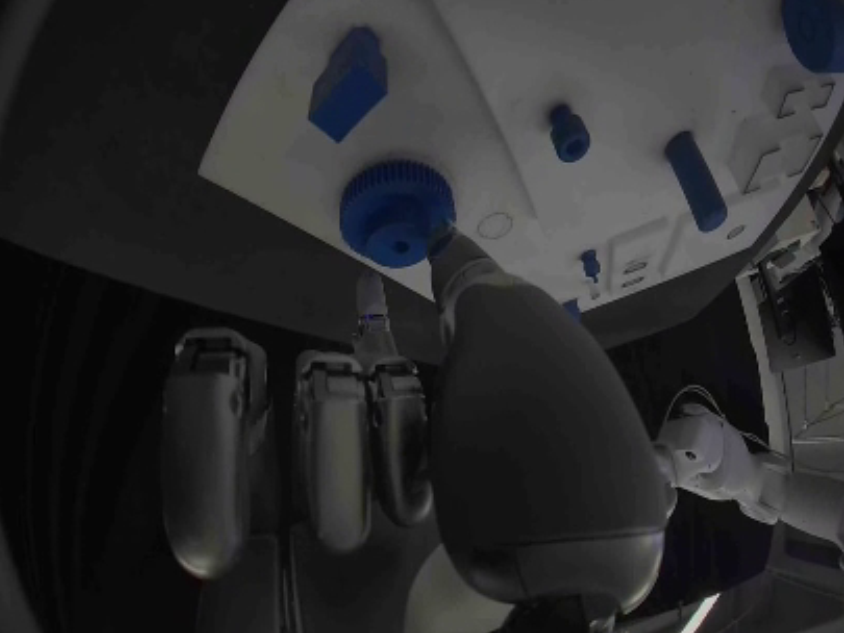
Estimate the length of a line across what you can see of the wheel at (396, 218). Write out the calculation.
Physical size ~ 4.7 cm
Edge pixels: (396, 161), (396, 267)
Apparent size = 267 - 161 = 106 px
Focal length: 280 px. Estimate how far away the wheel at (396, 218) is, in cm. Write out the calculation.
Depth = focal length * physical size / apparent size = 280 * 4.7 / 106 = 12.4 cm
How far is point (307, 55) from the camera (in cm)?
7.0
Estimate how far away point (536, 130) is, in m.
0.09
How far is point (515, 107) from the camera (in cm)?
8.4
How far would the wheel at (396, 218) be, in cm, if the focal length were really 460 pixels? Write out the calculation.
Depth = focal length * physical size / apparent size = 460 * 4.7 / 106 = 20.4 cm
